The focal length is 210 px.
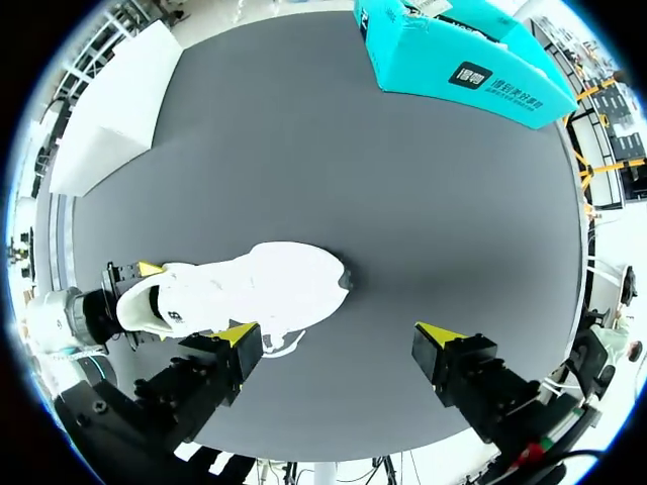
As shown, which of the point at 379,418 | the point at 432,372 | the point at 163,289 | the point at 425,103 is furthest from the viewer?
the point at 379,418

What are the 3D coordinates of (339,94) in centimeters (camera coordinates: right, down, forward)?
(0.1, -22.5, 25.1)

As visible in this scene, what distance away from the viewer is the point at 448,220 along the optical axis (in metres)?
0.27

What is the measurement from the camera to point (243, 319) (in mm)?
248

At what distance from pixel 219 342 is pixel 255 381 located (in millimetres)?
272

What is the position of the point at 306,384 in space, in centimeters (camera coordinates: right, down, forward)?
(-4.7, 20.2, 26.8)

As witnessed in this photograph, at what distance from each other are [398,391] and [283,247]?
28.3cm

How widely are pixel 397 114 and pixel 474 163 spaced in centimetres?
14.1

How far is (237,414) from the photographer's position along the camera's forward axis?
267mm

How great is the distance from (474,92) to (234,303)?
47.7 cm

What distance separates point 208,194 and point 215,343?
0.25 metres

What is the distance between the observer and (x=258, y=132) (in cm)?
24.9

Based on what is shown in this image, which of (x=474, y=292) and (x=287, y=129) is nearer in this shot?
(x=287, y=129)

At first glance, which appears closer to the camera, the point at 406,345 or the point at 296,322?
the point at 296,322

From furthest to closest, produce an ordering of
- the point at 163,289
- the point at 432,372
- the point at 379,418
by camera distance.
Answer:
the point at 379,418 > the point at 163,289 > the point at 432,372

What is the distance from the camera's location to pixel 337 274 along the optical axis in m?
0.23

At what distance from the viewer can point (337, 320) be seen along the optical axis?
26.6 centimetres

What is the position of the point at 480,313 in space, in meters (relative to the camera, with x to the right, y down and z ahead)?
(0.229, 0.105, 0.276)

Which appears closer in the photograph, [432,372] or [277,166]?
[432,372]

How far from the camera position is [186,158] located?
245 millimetres

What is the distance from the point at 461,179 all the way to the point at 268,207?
0.902 feet

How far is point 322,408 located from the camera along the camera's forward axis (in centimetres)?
27.2

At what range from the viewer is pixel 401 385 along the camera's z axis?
0.902 ft
